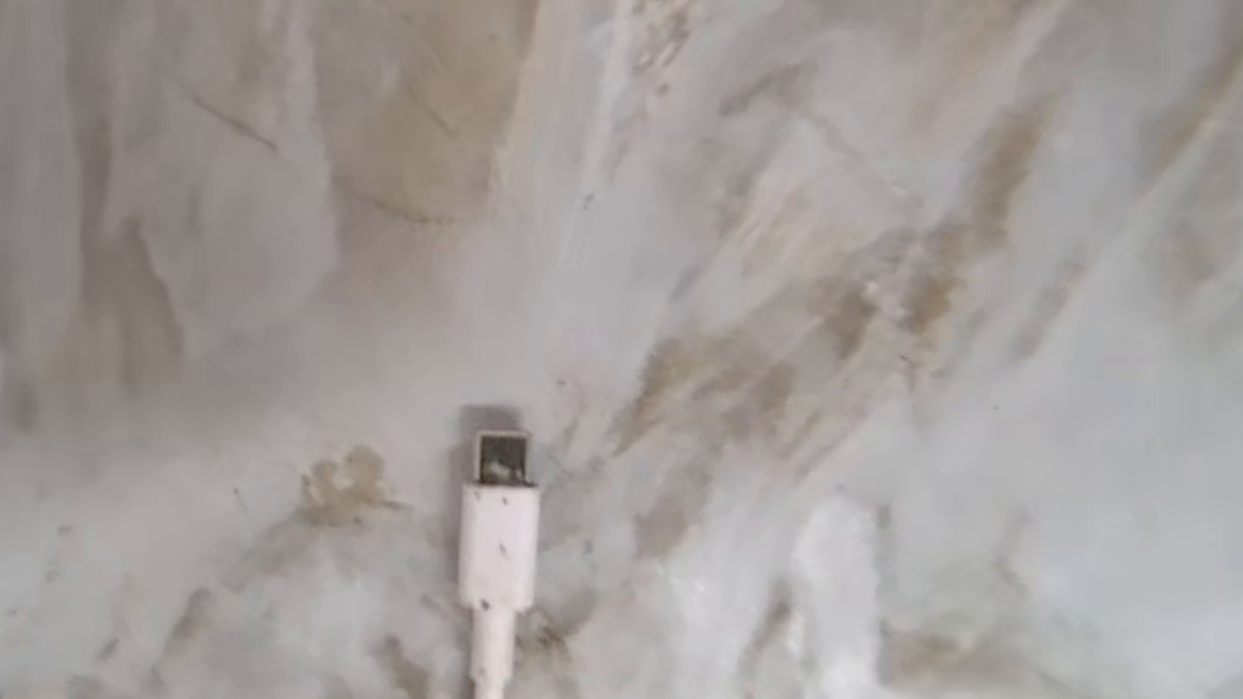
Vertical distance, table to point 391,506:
0.0 cm.
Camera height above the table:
15.9 cm.
